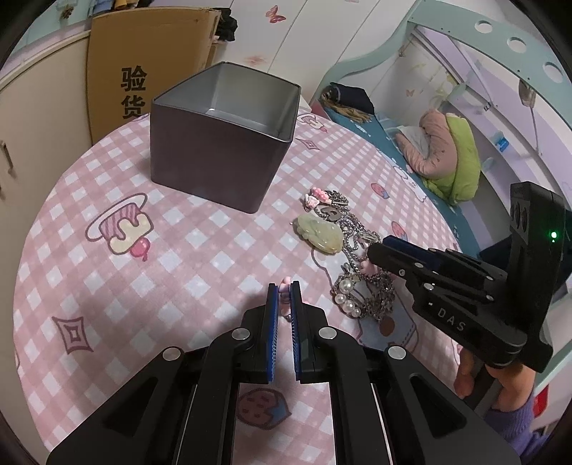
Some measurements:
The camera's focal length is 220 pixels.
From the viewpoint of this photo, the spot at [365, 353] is 0.07 m away.
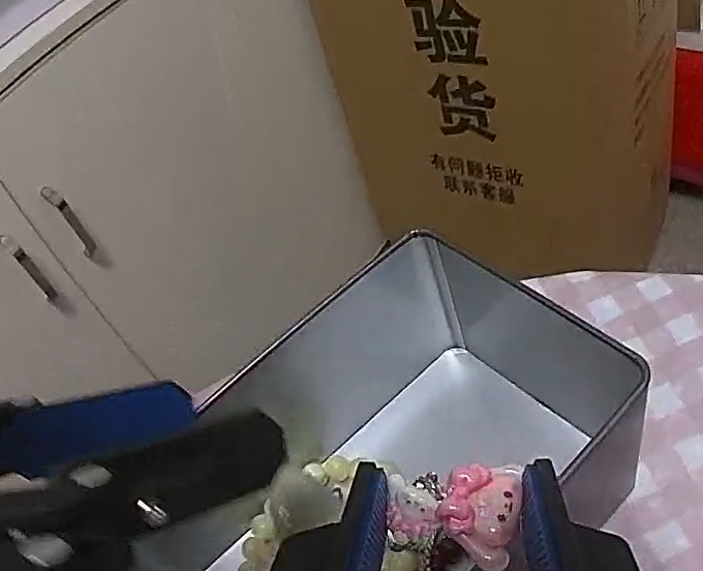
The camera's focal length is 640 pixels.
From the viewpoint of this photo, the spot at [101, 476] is 0.10 m away.
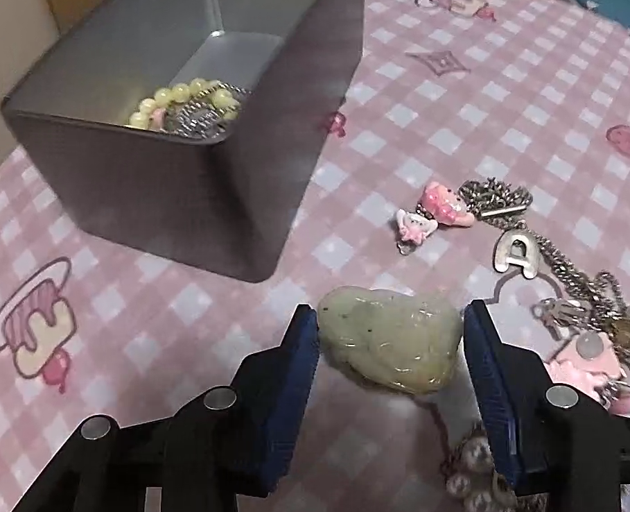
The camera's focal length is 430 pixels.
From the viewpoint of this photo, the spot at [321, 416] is 0.13 m away.
